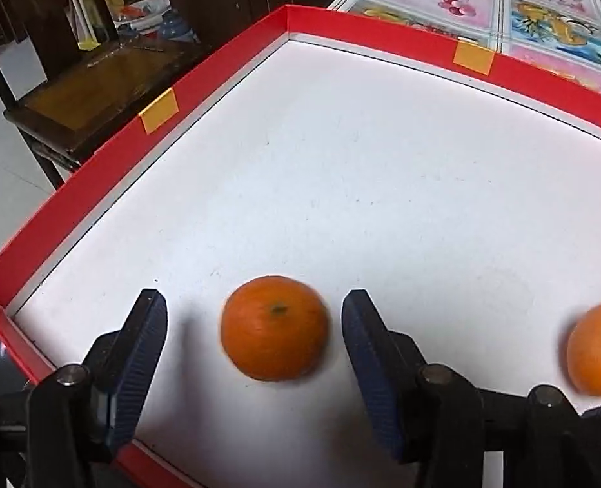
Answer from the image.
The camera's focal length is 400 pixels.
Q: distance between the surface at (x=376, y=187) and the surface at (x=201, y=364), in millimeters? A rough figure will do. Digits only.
105
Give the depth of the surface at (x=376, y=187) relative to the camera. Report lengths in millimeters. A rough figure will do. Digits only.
175
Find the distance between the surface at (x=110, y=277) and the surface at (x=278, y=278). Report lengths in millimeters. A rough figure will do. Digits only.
77
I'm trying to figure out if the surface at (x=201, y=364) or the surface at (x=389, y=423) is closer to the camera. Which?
surface at (x=389, y=423)
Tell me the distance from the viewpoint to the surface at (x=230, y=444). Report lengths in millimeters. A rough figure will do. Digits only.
116
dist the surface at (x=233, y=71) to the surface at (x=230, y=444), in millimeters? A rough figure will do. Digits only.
197
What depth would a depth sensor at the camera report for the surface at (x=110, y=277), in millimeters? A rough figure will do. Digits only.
151
